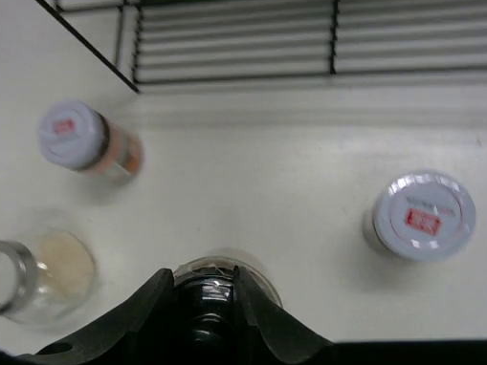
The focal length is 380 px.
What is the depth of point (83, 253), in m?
0.419
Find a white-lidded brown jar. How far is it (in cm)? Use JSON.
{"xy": [79, 141], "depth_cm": 33.0}
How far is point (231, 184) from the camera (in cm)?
38.7
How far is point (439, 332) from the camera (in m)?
0.324
